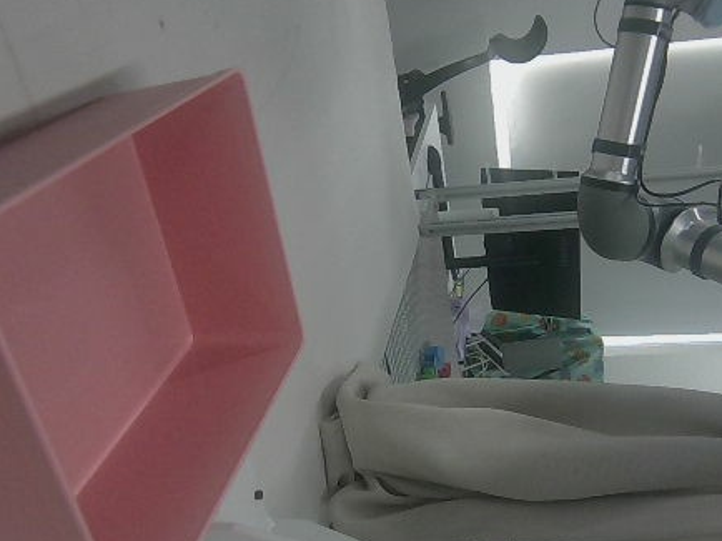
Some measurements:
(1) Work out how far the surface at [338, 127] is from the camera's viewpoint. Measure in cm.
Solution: 120.6 cm
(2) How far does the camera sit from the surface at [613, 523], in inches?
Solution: 37.1 in
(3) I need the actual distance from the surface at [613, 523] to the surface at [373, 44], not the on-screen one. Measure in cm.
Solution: 96.3 cm
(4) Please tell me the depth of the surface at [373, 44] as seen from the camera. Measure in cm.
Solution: 147.1 cm
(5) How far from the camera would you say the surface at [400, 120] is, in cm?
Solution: 168.0 cm
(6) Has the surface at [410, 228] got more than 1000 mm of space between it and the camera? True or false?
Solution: true
